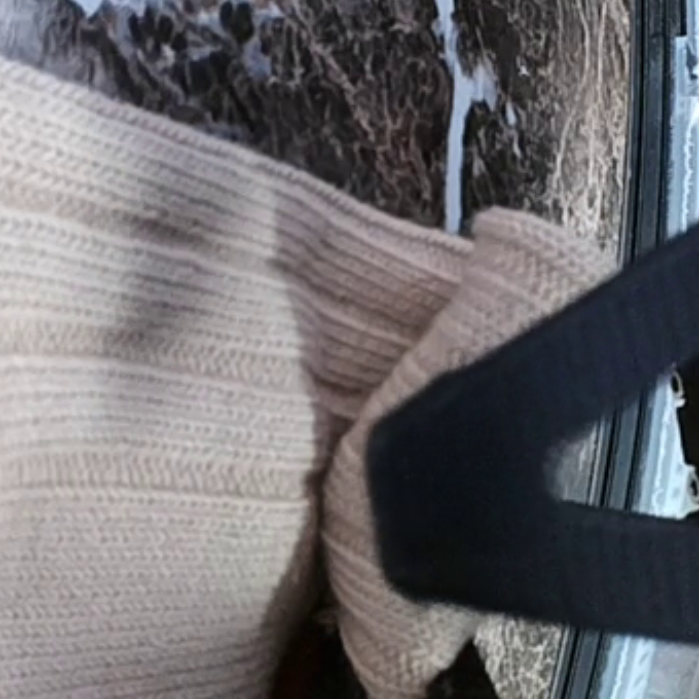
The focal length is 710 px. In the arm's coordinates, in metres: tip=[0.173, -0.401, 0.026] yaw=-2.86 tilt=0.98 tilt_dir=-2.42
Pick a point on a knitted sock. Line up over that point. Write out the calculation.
Knitted sock: at (109, 336)
Where the gripper would land: (325, 622)
Offset right in the image ≈ -0.039 m
Offset up in the image ≈ 0.051 m
Image right, in the arm's axes = (cos(yaw), sin(yaw)) = (cos(-2.86), sin(-2.86)) = (-0.961, -0.278)
Image up, in the arm's axes = (-sin(yaw), cos(yaw)) = (0.278, -0.961)
Move = offset right * image right + offset up * image up = -0.039 * (-0.961, -0.278) + 0.051 * (0.278, -0.961) = (0.052, -0.038) m
Target = tip + move = (0.173, -0.401) + (0.052, -0.038) = (0.225, -0.439) m
Length of the move = sqrt(0.052^2 + (-0.038)^2) = 0.064 m
Lined up before moving (within 0.02 m)? 0.064 >= 0.02, so no
